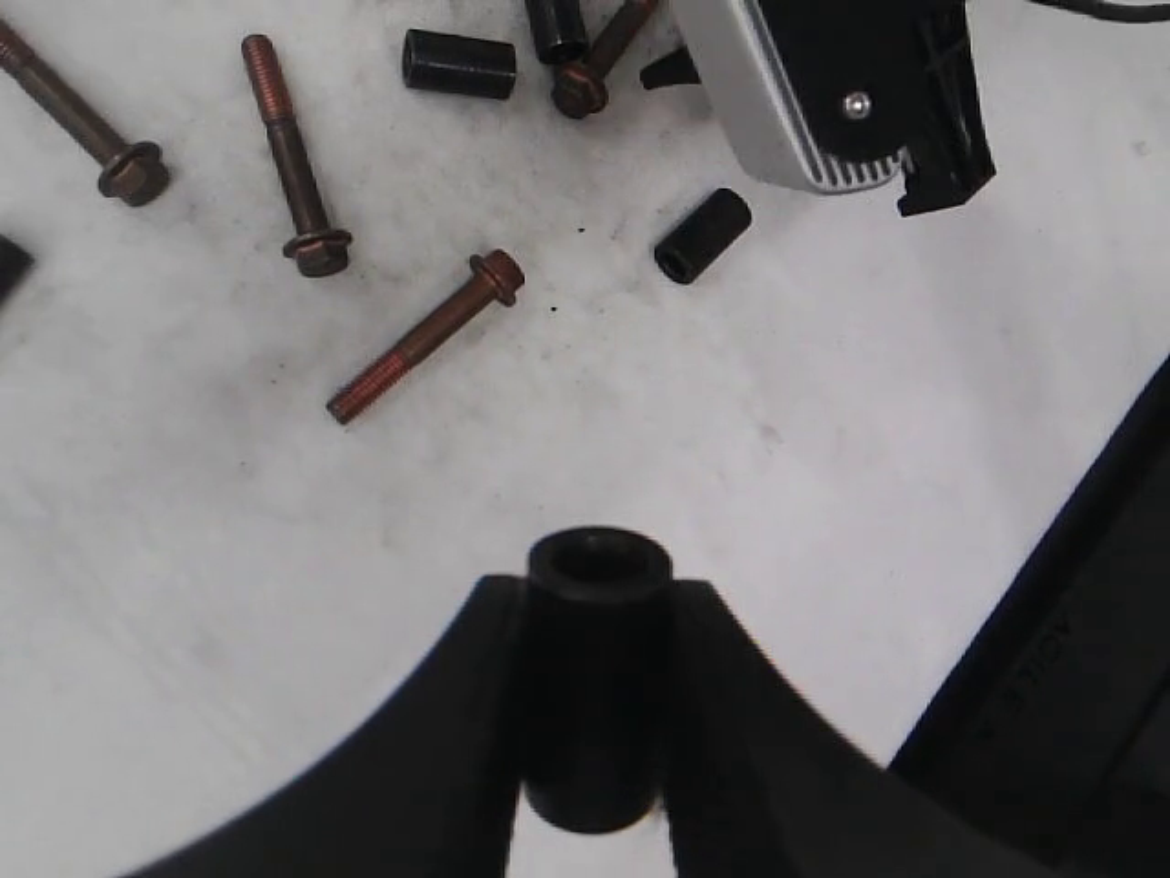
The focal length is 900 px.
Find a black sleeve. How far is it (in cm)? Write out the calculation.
Pixel: (598, 681)
Endpoints: (584, 833), (603, 526)
Size in pixels = √((603 - 584)² + (833 - 526)²) = 308 px
Real size ≈ 3.7 cm
Distance = focal length × real size / size in pixels = 900 × 3.7 / 308 = 10.8 cm
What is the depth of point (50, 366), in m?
0.25
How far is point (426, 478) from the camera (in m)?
0.28
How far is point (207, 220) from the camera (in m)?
0.27
